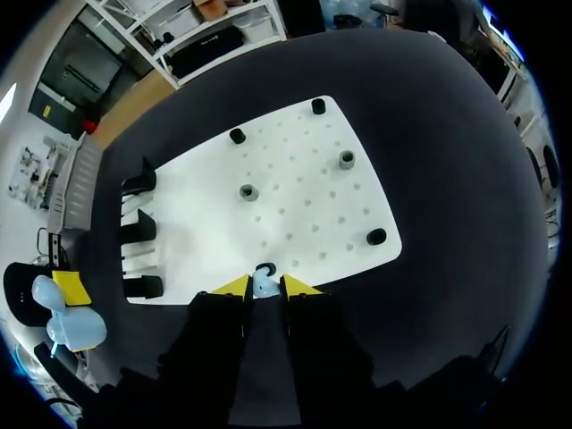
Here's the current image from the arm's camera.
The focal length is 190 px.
Let me know the depth of the spot at pixel [283, 365].

11.4 centimeters

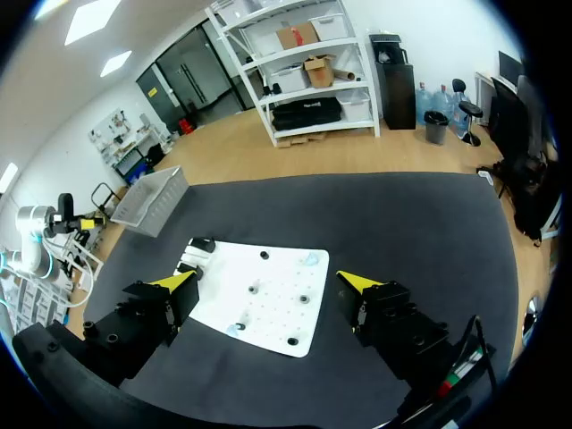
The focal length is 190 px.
Let me know the depth of the spot at pixel [362, 76].

133.2 centimeters

